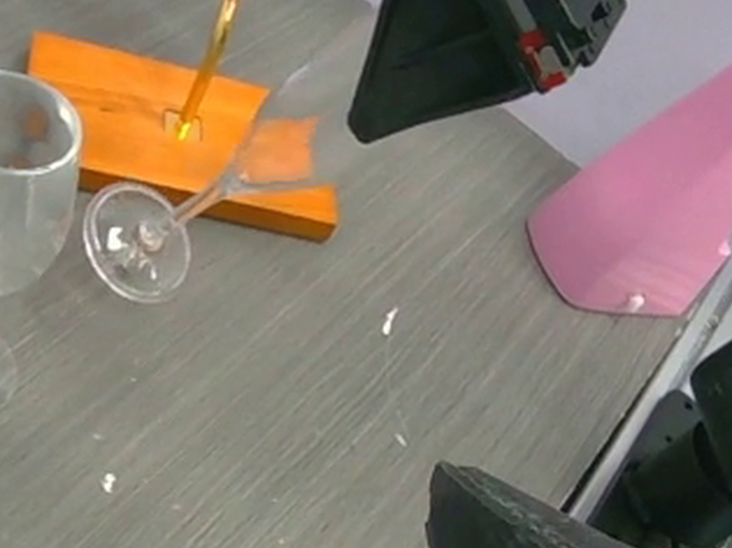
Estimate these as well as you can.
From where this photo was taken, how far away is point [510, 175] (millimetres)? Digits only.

827

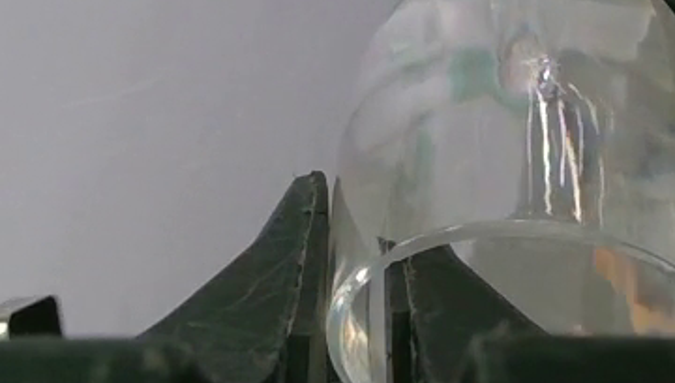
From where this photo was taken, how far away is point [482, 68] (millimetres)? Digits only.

123

